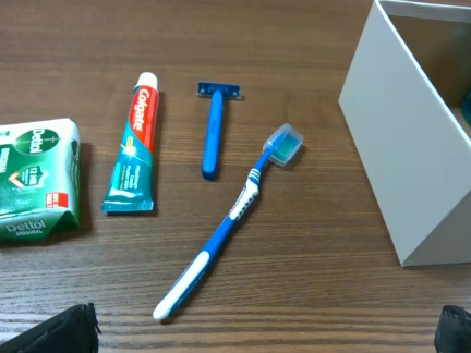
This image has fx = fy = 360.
Picture this frame reflected across its vertical center line. On which side of the green soap pack, right or left, does the toothpaste tube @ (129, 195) land?
[A] right
[B] left
[B] left

Which direction, left or right from the camera's perspective, does the green soap pack travel if someone pushes it directly toward the toothpaste tube?
[A] left
[B] right
[B] right

